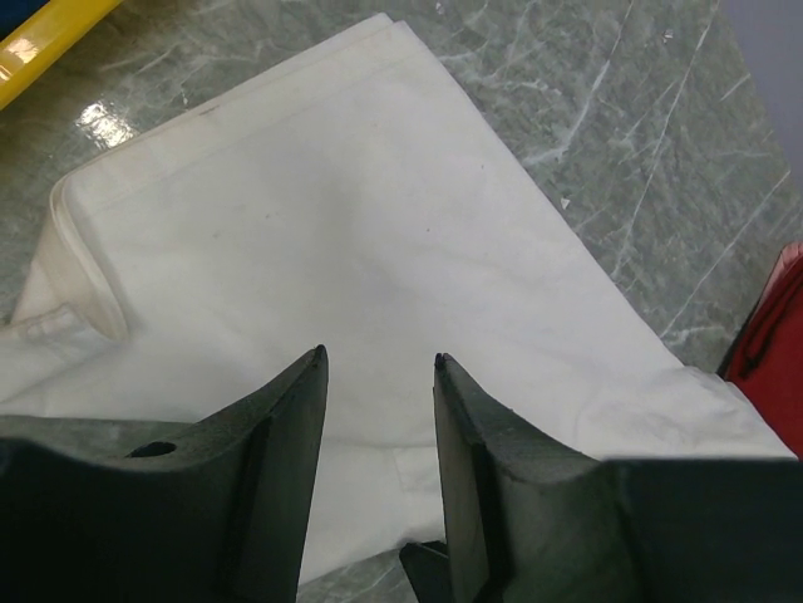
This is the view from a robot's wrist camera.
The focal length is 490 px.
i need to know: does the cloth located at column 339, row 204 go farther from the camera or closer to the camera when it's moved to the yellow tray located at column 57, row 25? closer
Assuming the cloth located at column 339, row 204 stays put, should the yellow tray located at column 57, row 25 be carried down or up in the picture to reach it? down
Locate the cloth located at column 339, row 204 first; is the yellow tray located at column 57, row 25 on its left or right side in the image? left
